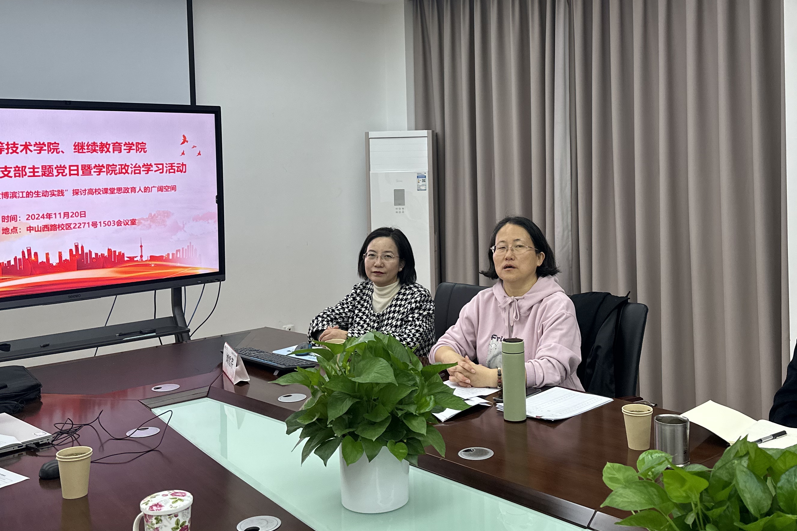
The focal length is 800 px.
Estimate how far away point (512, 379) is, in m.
2.008
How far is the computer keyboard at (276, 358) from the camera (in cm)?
266.4
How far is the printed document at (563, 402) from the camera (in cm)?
215.8
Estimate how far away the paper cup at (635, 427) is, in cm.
177.4
